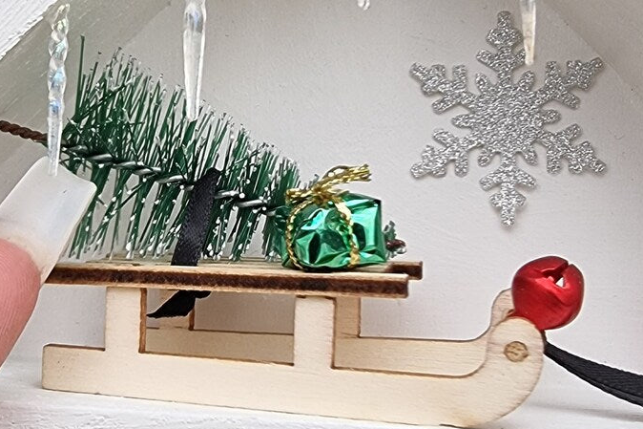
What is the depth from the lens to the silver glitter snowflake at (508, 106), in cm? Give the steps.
Opposite edges: (507, 11), (507, 228)
Actual size parallel to the image plane ≈ 3.0 cm
Size in the image = 228 - 11 = 217 px
Focal length ≈ 970 px
Distance from the camera = focal length * actual size / size in the image = 970 * 3.0 / 217 = 13.4 cm
